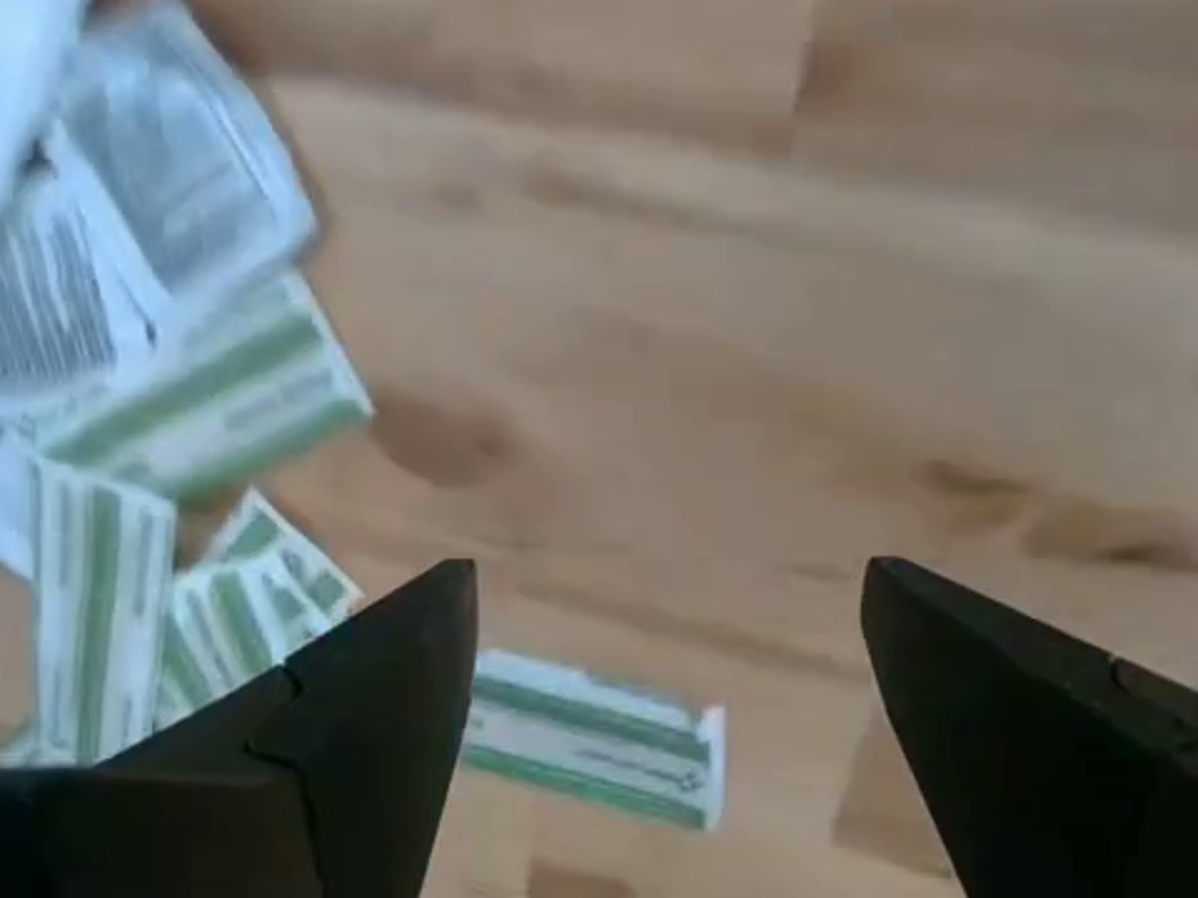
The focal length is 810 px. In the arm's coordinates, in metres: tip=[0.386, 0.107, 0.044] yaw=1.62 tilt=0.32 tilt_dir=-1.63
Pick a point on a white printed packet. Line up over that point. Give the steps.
White printed packet: at (168, 150)
Spot straight below the gripper: (743, 468)
Gap right in the picture ≈ -0.117 m
Gap up in the picture ≈ 0.058 m
Picture right, in the arm's axes = (cos(yaw), sin(yaw)) = (cos(1.62), sin(1.62)) = (-0.049, 0.999)
Picture up, in the arm's axes = (-sin(yaw), cos(yaw)) = (-0.999, -0.049)
Move = gap right * picture right + gap up * picture up = -0.117 * (-0.049, 0.999) + 0.058 * (-0.999, -0.049) = (-0.052, -0.120) m
Target = tip + move = (0.386, 0.107) + (-0.052, -0.120) = (0.334, -0.013) m
Length of the move = sqrt((-0.052)^2 + (-0.120)^2) = 0.131 m
Lined up before the move (within 0.02 m)? 0.131 >= 0.02, so no
